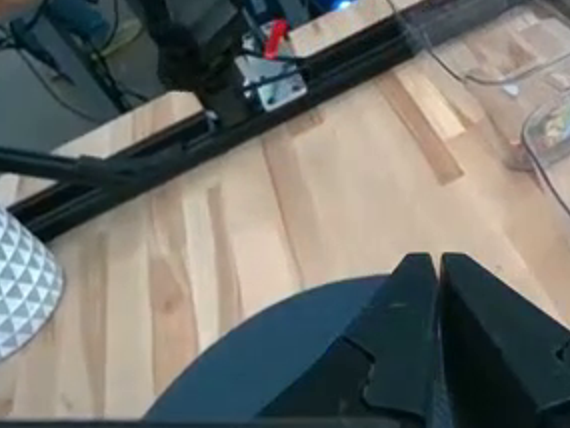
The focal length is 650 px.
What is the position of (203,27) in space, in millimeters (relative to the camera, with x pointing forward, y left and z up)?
(639, 77, 182)

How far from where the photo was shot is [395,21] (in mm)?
737

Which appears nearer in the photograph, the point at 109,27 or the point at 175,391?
the point at 175,391

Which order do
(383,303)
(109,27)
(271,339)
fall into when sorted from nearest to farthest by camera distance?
(383,303)
(271,339)
(109,27)

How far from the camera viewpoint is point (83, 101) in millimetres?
1862

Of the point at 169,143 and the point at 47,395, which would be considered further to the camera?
the point at 169,143

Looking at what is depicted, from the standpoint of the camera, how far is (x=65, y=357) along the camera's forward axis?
62.6 centimetres

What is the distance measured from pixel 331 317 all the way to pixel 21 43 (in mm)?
1514

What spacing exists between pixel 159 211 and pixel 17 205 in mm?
203

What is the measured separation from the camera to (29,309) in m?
0.654

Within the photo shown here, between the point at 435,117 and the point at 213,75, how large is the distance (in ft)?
0.765

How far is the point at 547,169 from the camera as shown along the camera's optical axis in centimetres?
51.3

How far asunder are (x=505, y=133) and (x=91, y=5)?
7.489 ft

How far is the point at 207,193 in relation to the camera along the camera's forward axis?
0.700 metres

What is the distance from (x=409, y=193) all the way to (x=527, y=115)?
0.130 m

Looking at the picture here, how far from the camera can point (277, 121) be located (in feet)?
2.377

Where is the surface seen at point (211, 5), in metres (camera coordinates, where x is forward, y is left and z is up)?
(0.643, 0.070, 0.205)

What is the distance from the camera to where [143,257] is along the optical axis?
2.211ft

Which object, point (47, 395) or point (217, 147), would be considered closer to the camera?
point (47, 395)

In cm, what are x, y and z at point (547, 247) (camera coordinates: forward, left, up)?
(46.6, -19.6, -2.5)

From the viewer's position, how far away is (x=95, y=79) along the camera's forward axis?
70.30 inches

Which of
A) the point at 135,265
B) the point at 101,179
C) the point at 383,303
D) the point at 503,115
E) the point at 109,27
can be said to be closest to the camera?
the point at 383,303

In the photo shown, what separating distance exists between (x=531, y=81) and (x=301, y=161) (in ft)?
0.792
